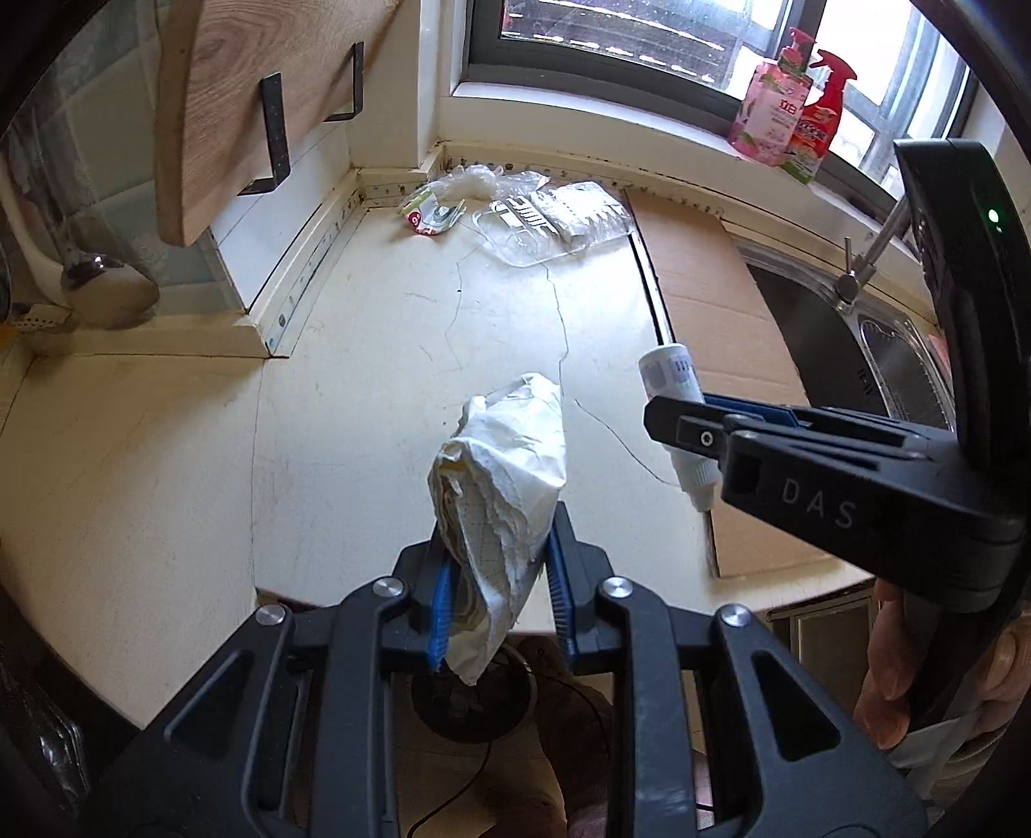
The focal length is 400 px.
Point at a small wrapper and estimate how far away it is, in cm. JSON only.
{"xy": [429, 216], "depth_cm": 42.0}
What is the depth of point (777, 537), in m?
0.267
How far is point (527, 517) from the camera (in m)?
0.098
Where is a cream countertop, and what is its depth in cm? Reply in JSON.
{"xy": [361, 361], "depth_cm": 31.5}
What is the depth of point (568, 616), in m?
0.077
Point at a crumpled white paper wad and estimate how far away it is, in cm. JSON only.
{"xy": [500, 477], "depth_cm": 9.6}
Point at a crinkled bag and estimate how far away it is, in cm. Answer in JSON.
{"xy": [474, 181], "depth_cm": 42.8}
